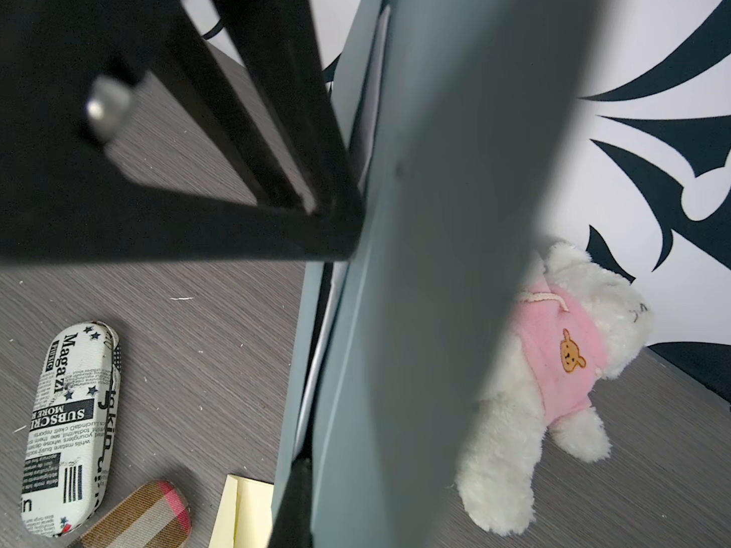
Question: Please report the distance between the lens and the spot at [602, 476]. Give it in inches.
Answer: approximately 16.5in

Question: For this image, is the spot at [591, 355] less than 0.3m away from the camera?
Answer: no

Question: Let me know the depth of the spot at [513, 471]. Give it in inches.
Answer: approximately 11.9in

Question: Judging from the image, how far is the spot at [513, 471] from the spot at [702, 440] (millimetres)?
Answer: approximately 357mm

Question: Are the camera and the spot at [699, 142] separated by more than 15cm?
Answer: yes

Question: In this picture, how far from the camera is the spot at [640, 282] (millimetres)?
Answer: approximately 498mm

